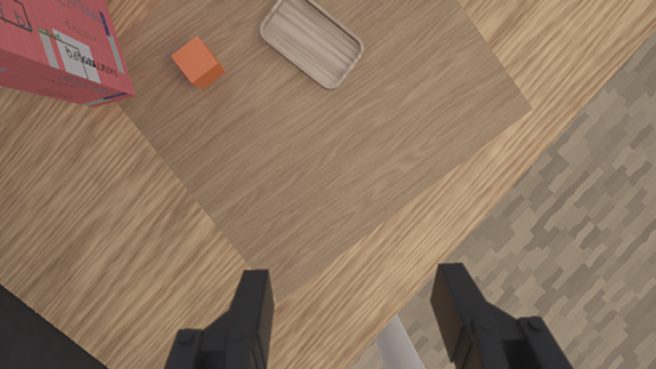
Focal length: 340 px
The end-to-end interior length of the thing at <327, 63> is 101 mm.
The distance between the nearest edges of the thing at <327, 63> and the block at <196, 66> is 54 mm.
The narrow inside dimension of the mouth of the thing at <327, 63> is 59 mm.
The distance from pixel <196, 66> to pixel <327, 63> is 140 mm.
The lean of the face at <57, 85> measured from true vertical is 0 degrees.
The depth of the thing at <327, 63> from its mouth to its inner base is 8 mm.
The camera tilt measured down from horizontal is 85 degrees.
